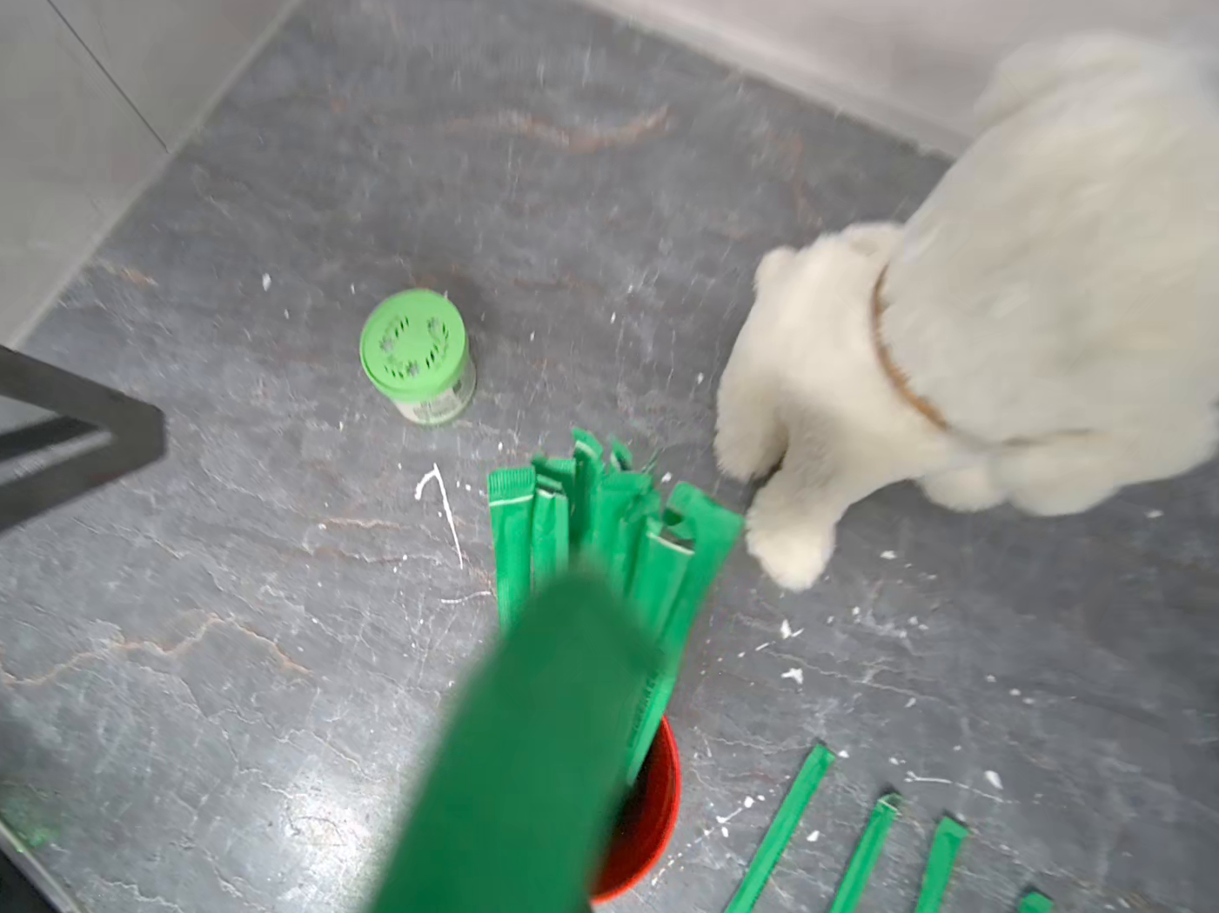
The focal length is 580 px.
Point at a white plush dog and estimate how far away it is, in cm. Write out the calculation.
Location: (1000, 350)
Opposite edges: (947, 173), (1076, 511)
Span in the image = √((1076 - 947)² + (511 - 173)²) = 362 px
True span ≈ 12.2 cm
Depth = focal length × true span / span in the image = 580 × 12.2 / 362 = 19.5 cm
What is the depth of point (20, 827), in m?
0.372
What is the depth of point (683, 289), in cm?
40.6
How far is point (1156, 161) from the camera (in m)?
0.166
